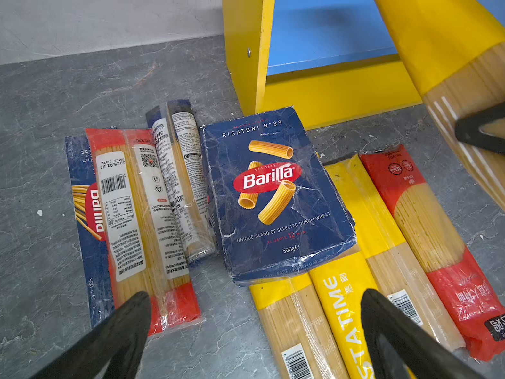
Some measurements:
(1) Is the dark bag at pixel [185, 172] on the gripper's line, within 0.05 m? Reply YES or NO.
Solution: NO
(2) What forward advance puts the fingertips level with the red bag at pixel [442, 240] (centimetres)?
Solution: Close to 17.8 cm.
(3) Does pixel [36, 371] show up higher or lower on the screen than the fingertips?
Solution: Pixel [36, 371] is lower in the shot.
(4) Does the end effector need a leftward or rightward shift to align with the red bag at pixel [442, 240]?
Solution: Confirmed: right.
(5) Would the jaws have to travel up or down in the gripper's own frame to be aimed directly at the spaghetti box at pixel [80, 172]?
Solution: Shift down.
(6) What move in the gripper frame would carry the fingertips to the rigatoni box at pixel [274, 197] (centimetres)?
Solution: It's 2.5 cm to the right, 4.3 cm down and 16.3 cm forward in the gripper's frame.
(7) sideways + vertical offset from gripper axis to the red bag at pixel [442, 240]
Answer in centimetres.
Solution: Aligning the claw with the red bag at pixel [442, 240] in gripper coordinates takes 27.1 cm to the right and 12.1 cm down.
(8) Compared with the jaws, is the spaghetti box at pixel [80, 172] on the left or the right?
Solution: Left.
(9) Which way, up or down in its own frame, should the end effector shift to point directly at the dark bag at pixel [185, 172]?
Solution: In the tool frame, the vertical direction toward the dark bag at pixel [185, 172] is down.
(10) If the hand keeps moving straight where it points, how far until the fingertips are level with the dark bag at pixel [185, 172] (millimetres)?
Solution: Roughly 232 mm.
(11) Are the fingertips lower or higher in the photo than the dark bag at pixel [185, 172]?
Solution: The fingertips are lower in the photo.
